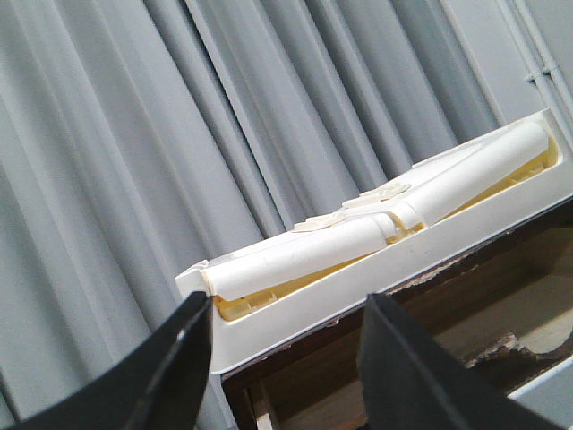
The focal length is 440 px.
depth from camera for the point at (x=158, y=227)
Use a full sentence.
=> The distance between the lens and the point at (x=158, y=227) is 80.4 cm.
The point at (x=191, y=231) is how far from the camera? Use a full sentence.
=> The point at (x=191, y=231) is at a depth of 85.4 cm.
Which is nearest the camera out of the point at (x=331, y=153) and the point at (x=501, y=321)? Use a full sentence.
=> For the point at (x=331, y=153) versus the point at (x=501, y=321), closer to the camera is the point at (x=501, y=321).
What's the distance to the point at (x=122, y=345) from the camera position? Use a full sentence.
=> The distance from the camera to the point at (x=122, y=345) comes out to 73.2 cm.
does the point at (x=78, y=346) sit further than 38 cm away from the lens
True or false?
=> true
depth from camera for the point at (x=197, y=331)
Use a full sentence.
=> The distance from the camera to the point at (x=197, y=331) comes out to 9.5 cm.
